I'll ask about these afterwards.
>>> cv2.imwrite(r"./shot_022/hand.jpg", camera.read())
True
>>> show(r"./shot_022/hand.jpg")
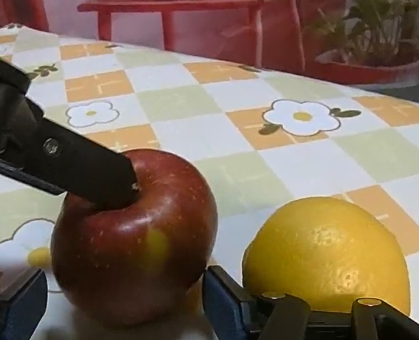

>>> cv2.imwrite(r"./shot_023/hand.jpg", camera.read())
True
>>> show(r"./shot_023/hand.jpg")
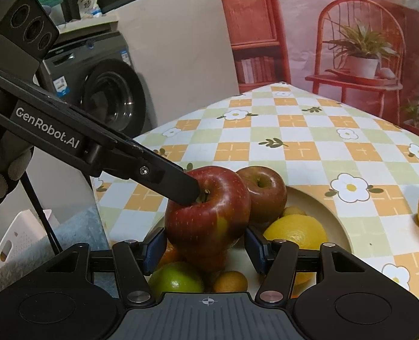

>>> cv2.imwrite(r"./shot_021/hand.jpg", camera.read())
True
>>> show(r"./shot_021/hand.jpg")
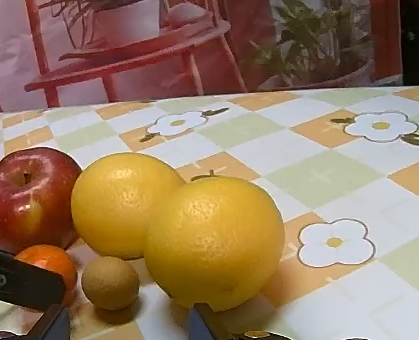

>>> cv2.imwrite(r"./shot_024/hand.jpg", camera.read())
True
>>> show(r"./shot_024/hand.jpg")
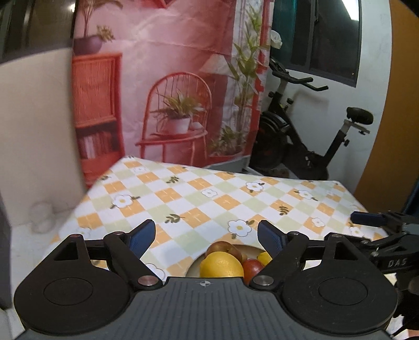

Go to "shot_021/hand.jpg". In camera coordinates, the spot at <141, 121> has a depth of 44 centimetres.
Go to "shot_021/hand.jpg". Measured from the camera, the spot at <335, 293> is 19 centimetres away.
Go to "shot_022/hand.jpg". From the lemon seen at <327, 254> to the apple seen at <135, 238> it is 6 centimetres.
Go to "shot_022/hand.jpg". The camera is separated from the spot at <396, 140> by 28 centimetres.
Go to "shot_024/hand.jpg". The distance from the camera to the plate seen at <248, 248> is 34 centimetres.
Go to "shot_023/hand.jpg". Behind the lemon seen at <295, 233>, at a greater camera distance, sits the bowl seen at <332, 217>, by 3 centimetres.
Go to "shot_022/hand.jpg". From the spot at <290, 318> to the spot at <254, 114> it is 23 centimetres.
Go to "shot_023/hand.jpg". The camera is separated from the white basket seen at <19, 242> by 55 centimetres.
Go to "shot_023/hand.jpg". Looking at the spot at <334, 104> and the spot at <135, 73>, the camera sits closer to the spot at <334, 104>.
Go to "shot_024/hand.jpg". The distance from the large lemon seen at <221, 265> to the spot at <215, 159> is 110 centimetres.
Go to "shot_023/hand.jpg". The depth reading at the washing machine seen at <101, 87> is 103 centimetres.
